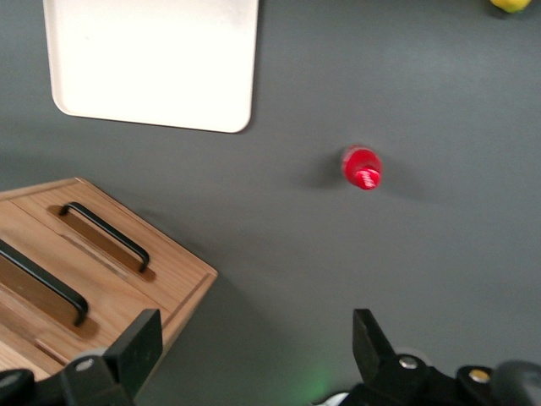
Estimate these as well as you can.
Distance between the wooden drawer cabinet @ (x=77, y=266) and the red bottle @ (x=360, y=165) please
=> Approximately 41.7 centimetres.
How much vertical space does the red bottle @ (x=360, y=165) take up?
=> Approximately 18.7 centimetres.
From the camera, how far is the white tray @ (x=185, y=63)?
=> Approximately 55.8 centimetres.
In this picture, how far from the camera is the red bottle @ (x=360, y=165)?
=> Approximately 39.5 centimetres.
